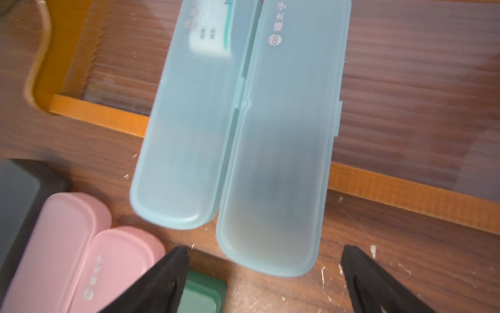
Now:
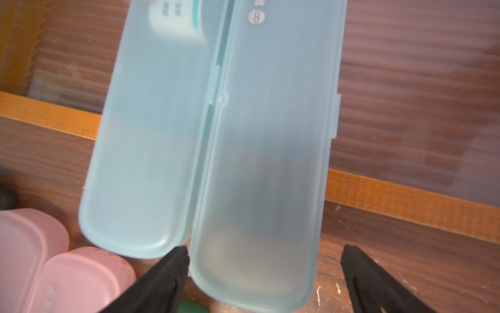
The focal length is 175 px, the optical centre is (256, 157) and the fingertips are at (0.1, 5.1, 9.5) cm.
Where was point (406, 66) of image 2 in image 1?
[401, 79]
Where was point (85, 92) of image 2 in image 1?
[132, 98]
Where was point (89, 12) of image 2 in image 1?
[136, 34]
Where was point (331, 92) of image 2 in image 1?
[334, 100]
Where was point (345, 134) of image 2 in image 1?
[348, 134]
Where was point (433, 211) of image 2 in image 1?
[422, 200]
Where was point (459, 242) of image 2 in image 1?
[447, 229]
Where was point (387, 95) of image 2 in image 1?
[385, 103]
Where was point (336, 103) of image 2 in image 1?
[338, 108]
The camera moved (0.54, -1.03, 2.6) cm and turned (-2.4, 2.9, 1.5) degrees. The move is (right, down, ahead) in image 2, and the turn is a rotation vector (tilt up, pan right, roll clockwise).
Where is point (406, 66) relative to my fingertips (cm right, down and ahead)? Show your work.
Same point in image 1: (401, 79)
Lens distortion: small
Without the rotation = (401, 79) rotated by (2.4, -2.9, -1.5) degrees = (387, 70)
Parallax in x = 387 - 406 = -19 px
Pixels from centre = 387 - 256 = 131 px
Depth = (focal length × move right - pixels from centre × move ahead) / parallax = (175 × 0.54 - 131 × 2.6) / (-19) = (94.5 - 340.6) / (-19) = -246.1 / (-19) = 13.0 cm
Right of the camera ≈ 11.1 cm
Down from the camera ≈ -6.2 cm
From the fingertips = (right, down, depth) - fingertips = (11.1, -6.2, 13.0) - (0.1, 5.1, 9.5) = (11.0, -11.3, 3.5) cm
If I closed now, would that point be between the fingertips? no
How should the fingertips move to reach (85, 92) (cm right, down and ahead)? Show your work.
Same point in image 1: (132, 98)
Lens distortion: small
Without the rotation = (132, 98) rotated by (2.4, -2.9, -1.5) degrees = (114, 91)
Parallax in x = 114 - 85 = 29 px
Pixels from centre = 114 - 256 = -142 px
Depth = (focal length × move right - pixels from centre × move ahead) / parallax = (175 × 0.54 - (-142) × 2.6) / 29 = (94.5 - (-369.2)) / 29 = 463.7 / 29 = 16.0 cm
Right of the camera ≈ -15.7 cm
Down from the camera ≈ -5.5 cm
From the fingertips = (right, down, depth) - fingertips = (-15.7, -5.5, 16.0) - (0.1, 5.1, 9.5) = (-15.8, -10.6, 6.5) cm
If I closed now, would that point be between the fingertips? no
